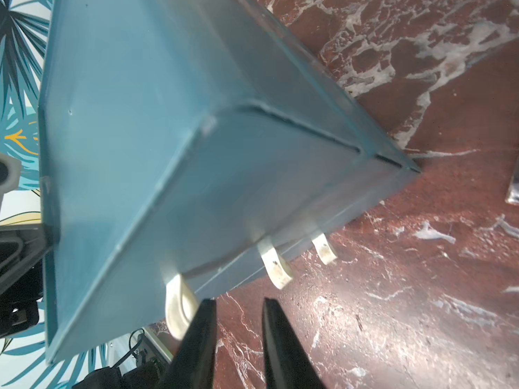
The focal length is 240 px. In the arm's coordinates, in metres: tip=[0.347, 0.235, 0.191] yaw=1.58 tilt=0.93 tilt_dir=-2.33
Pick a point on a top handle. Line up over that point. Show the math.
Top handle: pixel (178, 307)
Where the gripper would land: (370, 254)
Error right in the image ≈ -0.025 m
Error up in the image ≈ -0.003 m
Image right, in the arm's axes = (cos(yaw), sin(yaw)) = (cos(1.58), sin(1.58)) = (-0.009, 1.000)
Image up, in the arm's axes = (-sin(yaw), cos(yaw)) = (-1.000, -0.009)
Move = error right · image right + error up · image up = -0.025 · (-0.009, 1.000) + (-0.003) · (-1.000, -0.009) = (0.003, -0.025) m
Target = tip + move = (0.347, 0.235) + (0.003, -0.025) = (0.350, 0.210) m
Length of the move = √(0.003² + (-0.025)²) = 0.025 m
Lined up to begin with (within 0.02 m)? 0.025 ≥ 0.02, so no
